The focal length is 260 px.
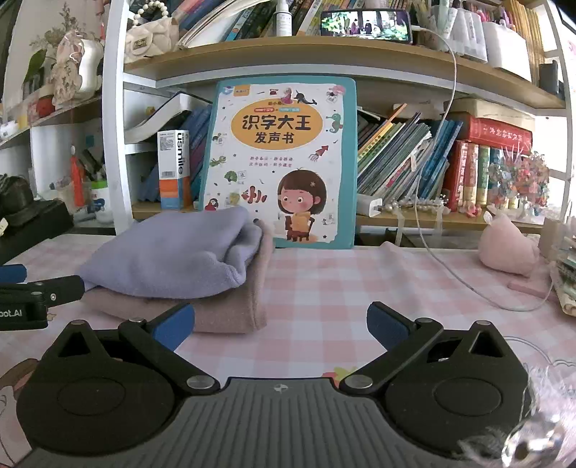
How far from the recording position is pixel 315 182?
0.389 meters

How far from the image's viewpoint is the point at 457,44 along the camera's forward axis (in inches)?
10.62

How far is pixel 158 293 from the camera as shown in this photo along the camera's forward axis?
0.681 feet

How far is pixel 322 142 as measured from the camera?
1.269 ft

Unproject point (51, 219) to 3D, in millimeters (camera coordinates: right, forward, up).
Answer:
(-532, 462, 47)

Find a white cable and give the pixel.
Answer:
(450,274)

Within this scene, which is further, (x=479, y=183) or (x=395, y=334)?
(x=479, y=183)

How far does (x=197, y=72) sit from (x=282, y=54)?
0.625 feet

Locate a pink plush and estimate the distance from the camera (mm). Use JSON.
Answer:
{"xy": [508, 245], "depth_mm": 278}

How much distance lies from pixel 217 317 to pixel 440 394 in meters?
0.187

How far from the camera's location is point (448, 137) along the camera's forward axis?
16.43 inches

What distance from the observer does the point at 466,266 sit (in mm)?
324

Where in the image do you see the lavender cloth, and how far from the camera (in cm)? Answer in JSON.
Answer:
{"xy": [173, 256], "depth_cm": 24.2}

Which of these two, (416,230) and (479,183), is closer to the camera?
(416,230)

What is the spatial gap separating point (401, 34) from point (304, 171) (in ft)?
0.956

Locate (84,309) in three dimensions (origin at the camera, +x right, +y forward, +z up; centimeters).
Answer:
(-21.7, 23.7, -7.8)

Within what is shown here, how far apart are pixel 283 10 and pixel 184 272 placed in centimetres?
46.0

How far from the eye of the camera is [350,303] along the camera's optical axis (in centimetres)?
26.3

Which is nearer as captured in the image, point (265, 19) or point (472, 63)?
point (472, 63)

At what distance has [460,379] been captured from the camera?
0.162ft
